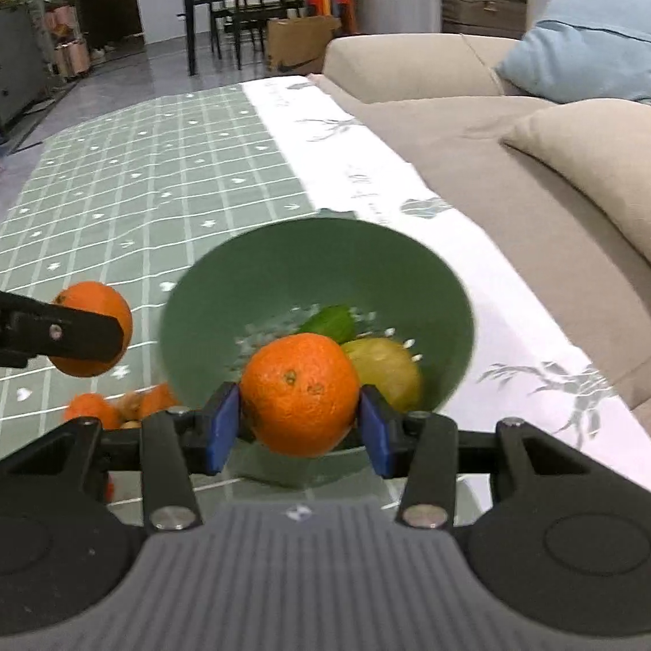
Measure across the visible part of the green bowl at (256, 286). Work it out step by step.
Physical size ≈ 19.7 cm
Edges: (163, 311), (471, 315)
Size in the image = √((471 − 163)² + (315 − 311)²) = 308 px
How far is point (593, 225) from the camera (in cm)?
42.7
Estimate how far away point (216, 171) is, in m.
0.589
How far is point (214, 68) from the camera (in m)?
2.932
